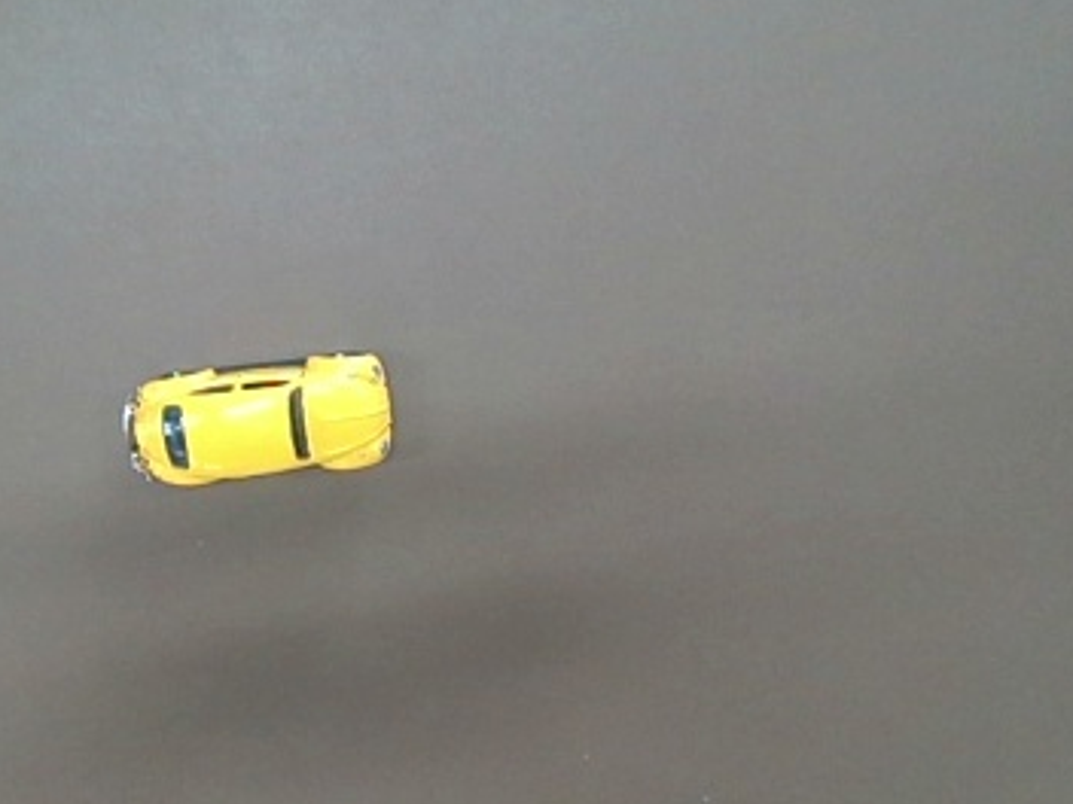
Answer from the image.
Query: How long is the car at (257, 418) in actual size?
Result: 10.8 centimeters
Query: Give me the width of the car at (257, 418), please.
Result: 4.5 centimeters
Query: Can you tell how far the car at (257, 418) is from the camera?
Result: 46.7 centimeters
